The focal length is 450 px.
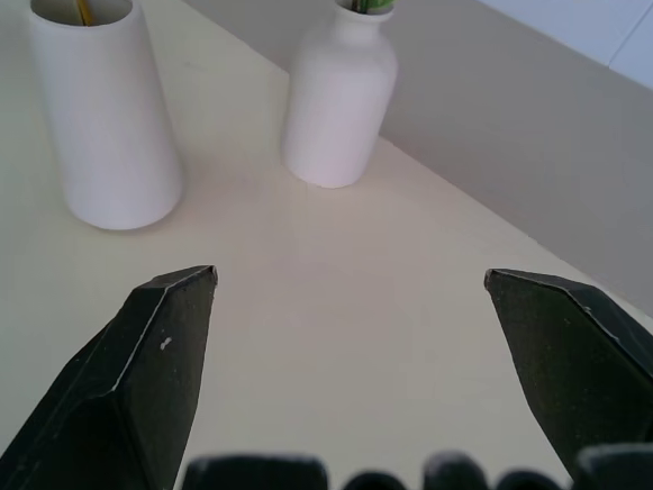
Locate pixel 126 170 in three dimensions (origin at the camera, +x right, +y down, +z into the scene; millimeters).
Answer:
(-127, -47, 275)

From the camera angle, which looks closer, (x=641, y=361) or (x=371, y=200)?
(x=641, y=361)

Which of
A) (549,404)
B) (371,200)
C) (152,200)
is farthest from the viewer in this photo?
(371,200)

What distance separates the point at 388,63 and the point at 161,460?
29.9 centimetres

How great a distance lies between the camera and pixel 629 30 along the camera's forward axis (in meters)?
0.608

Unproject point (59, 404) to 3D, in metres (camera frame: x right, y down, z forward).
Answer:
(-0.035, 0.021, 0.057)

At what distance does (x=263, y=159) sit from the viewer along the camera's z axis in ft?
1.302

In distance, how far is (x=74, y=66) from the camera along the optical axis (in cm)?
22.2

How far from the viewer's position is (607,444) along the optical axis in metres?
0.067

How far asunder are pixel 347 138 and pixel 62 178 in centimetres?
20.2

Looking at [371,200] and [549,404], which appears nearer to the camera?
[549,404]

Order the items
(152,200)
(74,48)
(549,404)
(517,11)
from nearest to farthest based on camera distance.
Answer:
(549,404)
(74,48)
(152,200)
(517,11)

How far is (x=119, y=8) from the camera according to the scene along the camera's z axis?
24.7cm

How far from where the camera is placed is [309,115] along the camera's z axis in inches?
13.30

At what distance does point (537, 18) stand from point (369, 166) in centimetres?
46.1

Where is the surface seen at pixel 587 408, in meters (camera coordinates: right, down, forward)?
(0.041, 0.026, 0.071)

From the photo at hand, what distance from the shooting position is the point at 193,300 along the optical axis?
8.6 cm

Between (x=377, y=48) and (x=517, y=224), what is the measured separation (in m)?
0.225

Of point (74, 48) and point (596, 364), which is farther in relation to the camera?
point (74, 48)

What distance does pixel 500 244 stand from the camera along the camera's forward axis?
402 millimetres

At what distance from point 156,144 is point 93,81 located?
5.6 centimetres

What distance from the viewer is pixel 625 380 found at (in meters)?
0.064

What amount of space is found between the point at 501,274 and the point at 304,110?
270 millimetres
